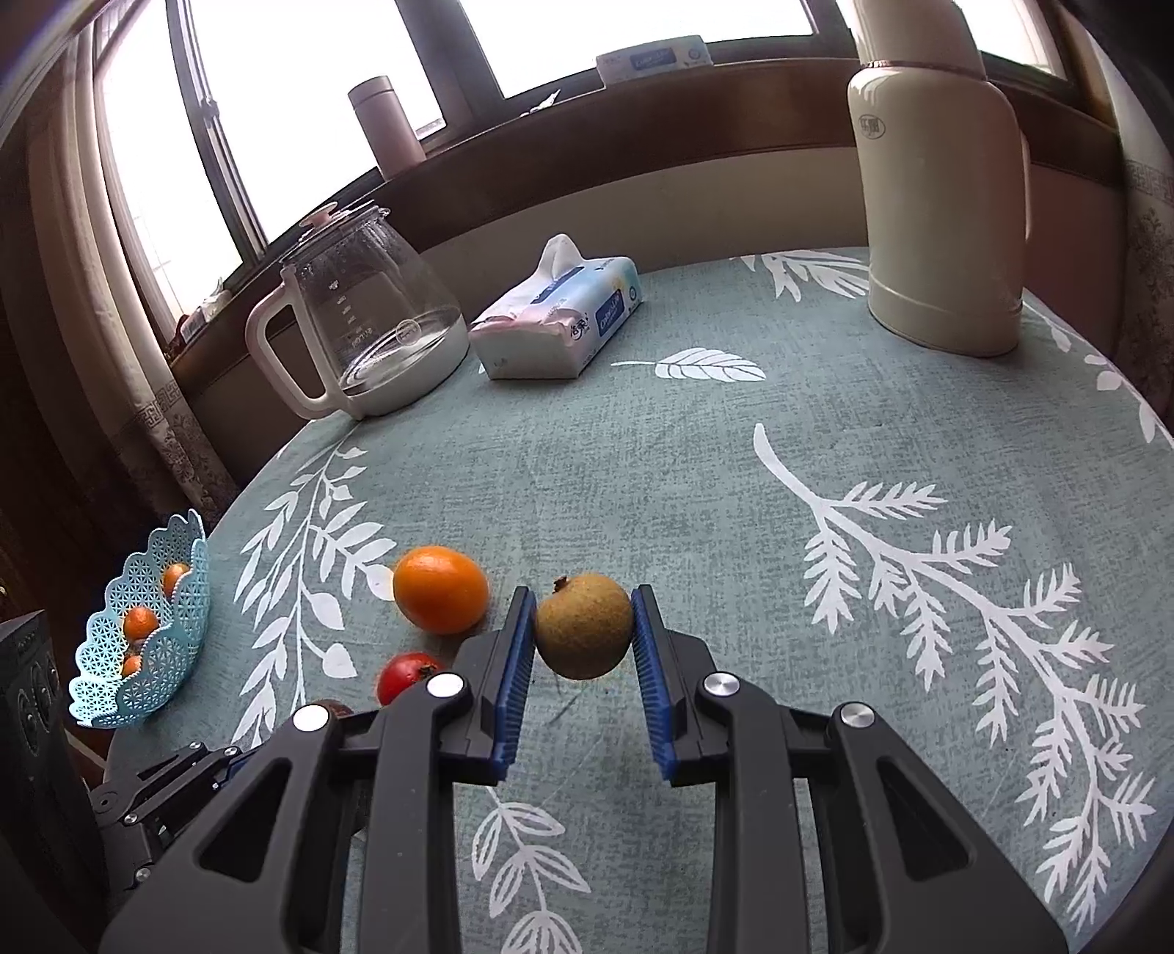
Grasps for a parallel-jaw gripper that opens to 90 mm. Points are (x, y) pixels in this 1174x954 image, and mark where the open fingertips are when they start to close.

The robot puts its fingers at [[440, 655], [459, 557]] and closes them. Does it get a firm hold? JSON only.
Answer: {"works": true}

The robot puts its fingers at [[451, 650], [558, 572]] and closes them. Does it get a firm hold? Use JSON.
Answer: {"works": false, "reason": "slips"}

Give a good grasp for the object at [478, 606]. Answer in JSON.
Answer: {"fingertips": [[402, 637], [496, 561]]}

